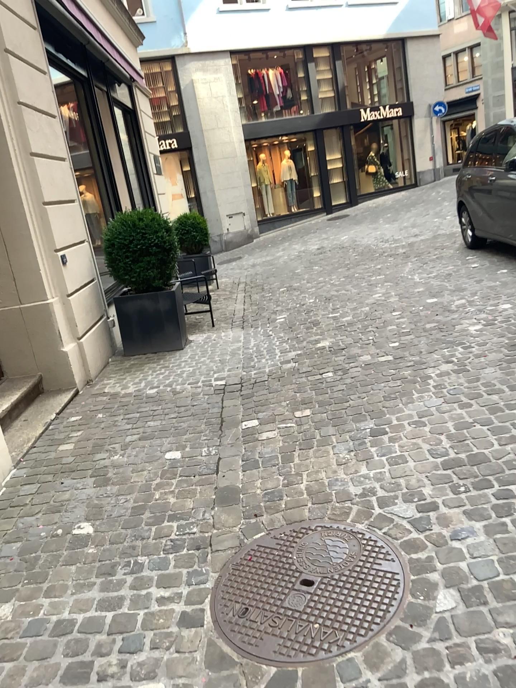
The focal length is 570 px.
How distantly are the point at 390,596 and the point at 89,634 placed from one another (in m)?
1.04

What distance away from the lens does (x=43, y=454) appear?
344cm

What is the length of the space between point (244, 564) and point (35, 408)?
8.48ft

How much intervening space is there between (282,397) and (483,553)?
191 centimetres

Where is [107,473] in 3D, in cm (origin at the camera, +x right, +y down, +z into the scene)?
(-81, 74, 310)

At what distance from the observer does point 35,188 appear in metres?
4.44

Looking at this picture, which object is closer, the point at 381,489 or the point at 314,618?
the point at 314,618

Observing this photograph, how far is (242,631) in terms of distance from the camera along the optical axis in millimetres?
1905

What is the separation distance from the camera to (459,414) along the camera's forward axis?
9.75ft

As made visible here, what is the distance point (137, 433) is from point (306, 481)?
1.34 meters

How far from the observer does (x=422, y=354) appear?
12.9 feet

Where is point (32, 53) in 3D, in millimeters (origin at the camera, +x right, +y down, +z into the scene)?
(-1797, -2263, 4590)

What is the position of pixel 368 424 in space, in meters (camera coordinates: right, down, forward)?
(0.60, 0.48, 3.10)

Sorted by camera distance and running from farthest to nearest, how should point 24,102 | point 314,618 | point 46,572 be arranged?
point 24,102 → point 46,572 → point 314,618

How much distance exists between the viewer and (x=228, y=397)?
13.0ft

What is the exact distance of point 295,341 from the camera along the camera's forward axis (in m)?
4.92

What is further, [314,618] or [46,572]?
[46,572]

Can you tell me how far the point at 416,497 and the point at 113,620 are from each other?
4.17 feet

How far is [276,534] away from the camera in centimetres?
236

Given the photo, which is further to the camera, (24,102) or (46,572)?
(24,102)

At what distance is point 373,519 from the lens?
2316 mm

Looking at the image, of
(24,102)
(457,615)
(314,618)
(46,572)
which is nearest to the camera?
(457,615)

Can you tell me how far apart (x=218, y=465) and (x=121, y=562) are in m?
0.81
